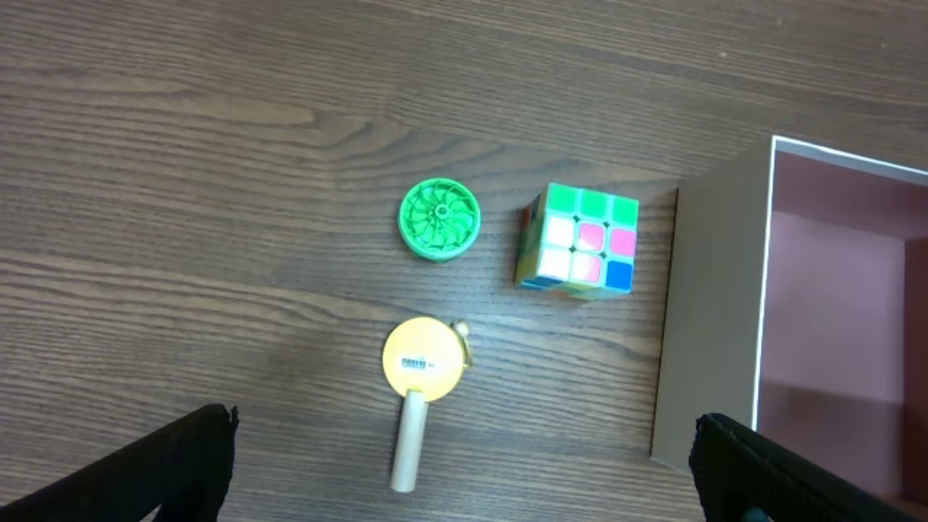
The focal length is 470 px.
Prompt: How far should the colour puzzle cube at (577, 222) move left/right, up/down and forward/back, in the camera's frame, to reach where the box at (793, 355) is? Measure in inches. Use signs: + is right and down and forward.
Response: [+6.7, +3.5, +2.5]

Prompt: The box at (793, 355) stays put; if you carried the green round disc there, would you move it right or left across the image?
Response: right

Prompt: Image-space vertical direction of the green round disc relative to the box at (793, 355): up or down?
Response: up

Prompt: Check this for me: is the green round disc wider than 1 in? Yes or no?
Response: yes

